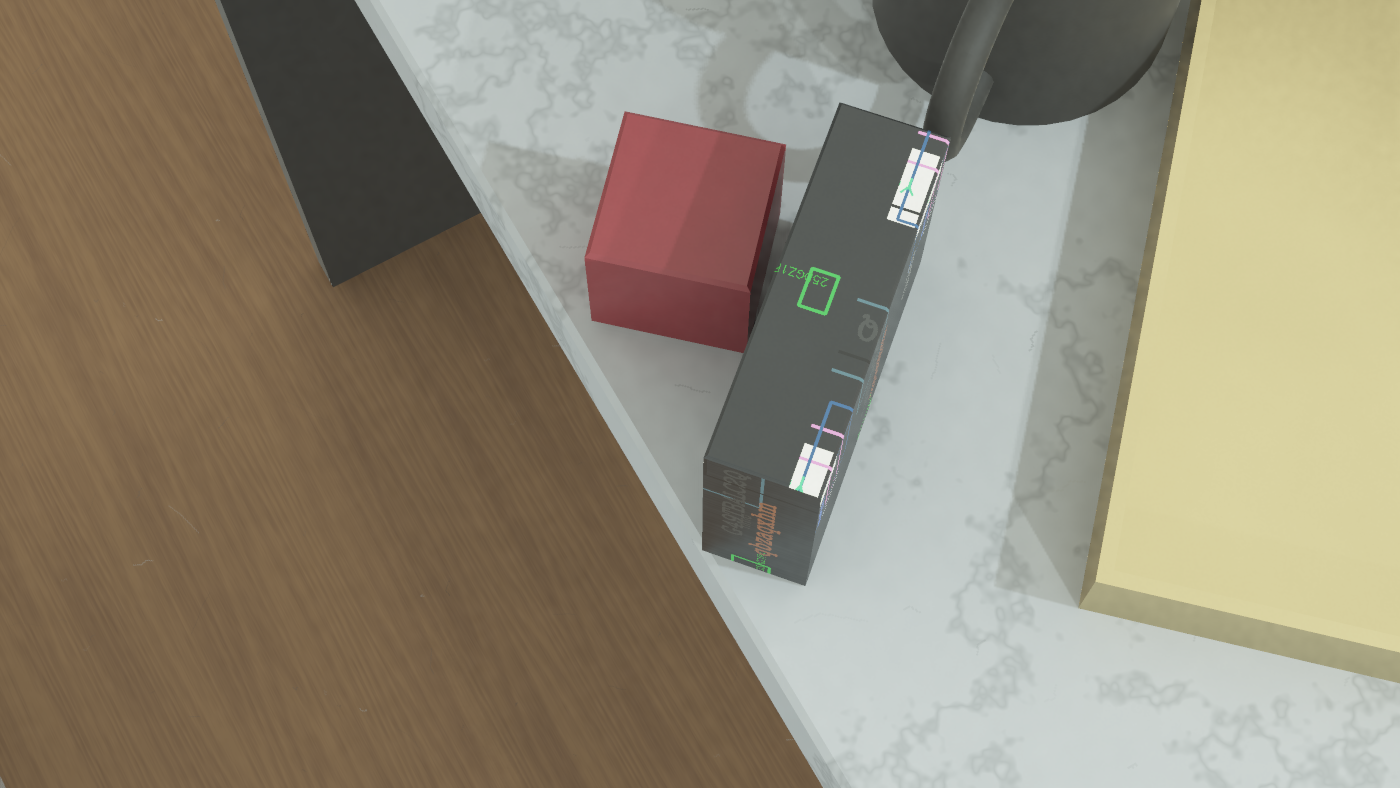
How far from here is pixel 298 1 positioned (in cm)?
101.7

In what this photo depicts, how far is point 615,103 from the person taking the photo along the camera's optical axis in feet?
1.923

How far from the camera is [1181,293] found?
1.846ft

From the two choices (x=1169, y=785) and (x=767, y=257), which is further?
(x=767, y=257)

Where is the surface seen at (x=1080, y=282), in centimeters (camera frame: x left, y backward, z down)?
(-10.3, -56.7, -3.0)

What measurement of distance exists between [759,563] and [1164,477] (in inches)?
4.25

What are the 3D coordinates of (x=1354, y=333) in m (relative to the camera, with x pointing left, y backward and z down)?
(-0.174, -0.559, -0.016)

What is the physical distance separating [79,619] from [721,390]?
0.766 metres

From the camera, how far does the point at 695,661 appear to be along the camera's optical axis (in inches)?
47.59

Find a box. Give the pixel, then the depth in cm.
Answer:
(820, 343), 48.2 cm

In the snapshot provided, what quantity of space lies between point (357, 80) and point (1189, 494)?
0.669m

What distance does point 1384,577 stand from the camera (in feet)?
1.754

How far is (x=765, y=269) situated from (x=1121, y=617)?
130 millimetres

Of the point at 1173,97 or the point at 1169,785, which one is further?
the point at 1173,97

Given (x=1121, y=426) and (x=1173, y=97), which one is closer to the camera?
(x=1121, y=426)

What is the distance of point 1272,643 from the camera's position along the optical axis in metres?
0.523

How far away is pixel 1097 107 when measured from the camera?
0.583 meters

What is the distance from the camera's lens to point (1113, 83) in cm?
57.4
